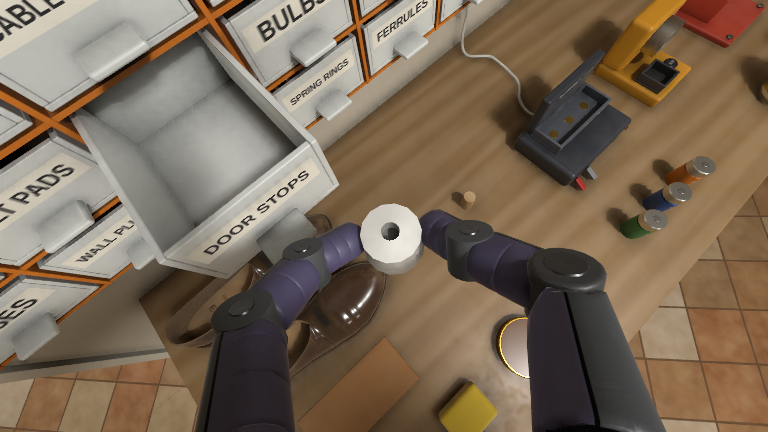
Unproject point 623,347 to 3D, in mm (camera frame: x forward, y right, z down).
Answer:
(61, 49, 27)

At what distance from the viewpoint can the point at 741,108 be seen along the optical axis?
0.561 m

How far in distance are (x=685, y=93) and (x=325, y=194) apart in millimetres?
766

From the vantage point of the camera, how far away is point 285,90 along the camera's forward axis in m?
0.256

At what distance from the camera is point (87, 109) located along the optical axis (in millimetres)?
191

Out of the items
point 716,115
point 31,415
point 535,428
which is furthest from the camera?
point 31,415

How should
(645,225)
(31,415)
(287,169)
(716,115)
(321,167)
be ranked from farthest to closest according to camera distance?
(31,415), (716,115), (645,225), (321,167), (287,169)

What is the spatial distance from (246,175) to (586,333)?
210 millimetres

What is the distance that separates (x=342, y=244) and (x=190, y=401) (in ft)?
5.382

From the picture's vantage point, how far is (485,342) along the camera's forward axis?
466mm

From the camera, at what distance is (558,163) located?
1.681 feet

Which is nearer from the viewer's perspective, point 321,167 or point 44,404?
point 321,167

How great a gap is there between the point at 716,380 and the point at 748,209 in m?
0.796

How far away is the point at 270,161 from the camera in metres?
0.213

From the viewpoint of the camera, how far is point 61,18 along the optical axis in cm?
14.0

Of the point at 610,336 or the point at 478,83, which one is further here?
the point at 478,83

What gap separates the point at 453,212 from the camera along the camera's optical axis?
540 mm

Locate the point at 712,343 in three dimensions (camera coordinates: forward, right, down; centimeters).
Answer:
(120.8, 133.0, 51.6)

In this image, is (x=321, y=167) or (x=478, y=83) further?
(x=478, y=83)

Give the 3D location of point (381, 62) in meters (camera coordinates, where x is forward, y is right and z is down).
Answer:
(0.315, -0.003, -0.162)

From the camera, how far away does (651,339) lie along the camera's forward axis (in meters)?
1.230

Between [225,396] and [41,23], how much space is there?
19.1 cm

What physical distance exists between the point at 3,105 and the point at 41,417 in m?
2.017
